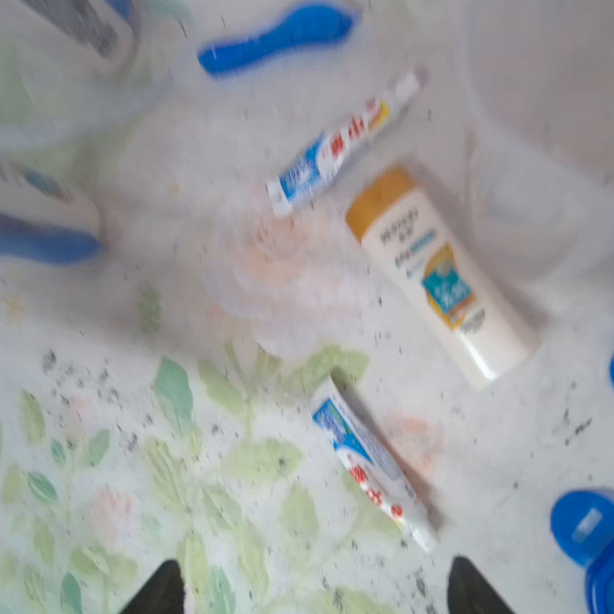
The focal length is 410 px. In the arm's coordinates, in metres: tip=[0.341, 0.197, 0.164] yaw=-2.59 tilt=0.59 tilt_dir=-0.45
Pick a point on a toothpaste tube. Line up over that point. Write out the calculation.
Toothpaste tube: at (371, 462)
Going straight down, the gripper lands at: (406, 440)
Error right in the picture ≈ -0.017 m
Error up in the picture ≈ -0.011 m
Picture right, in the arm's axes = (cos(yaw), sin(yaw)) = (cos(-2.59), sin(-2.59)) = (-0.852, -0.524)
Picture up, in the arm's axes = (-sin(yaw), cos(yaw)) = (0.524, -0.852)
Move = error right × picture right + error up × picture up = -0.017 × (-0.852, -0.524) + (-0.011) × (0.524, -0.852) = (0.009, 0.018) m
New position = tip + move = (0.341, 0.197) + (0.009, 0.018) = (0.350, 0.215) m
Distance to move = √(0.009² + 0.018²) = 0.02012 m
Lined up to begin with (within 0.02 m)? 0.02012 ≥ 0.02, so no
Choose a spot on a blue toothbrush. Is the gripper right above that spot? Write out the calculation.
Blue toothbrush: at (275, 38)
Going straight down, the gripper lands at: (406, 440)
Error right in the picture ≈ -0.079 m
Error up in the picture ≈ 0.234 m
Picture right, in the arm's axes = (cos(yaw), sin(yaw)) = (cos(-2.59), sin(-2.59)) = (-0.852, -0.524)
Picture up, in the arm's axes = (-sin(yaw), cos(yaw)) = (0.524, -0.852)
Move = error right × picture right + error up × picture up = -0.079 × (-0.852, -0.524) + 0.234 × (0.524, -0.852) = (0.190, -0.158) m
New position = tip + move = (0.341, 0.197) + (0.190, -0.158) = (0.531, 0.039) m
Distance to move = √(0.190² + (-0.158)²) = 0.247 m
Lined up (within 0.02 m)? 0.247 ≥ 0.02, so no
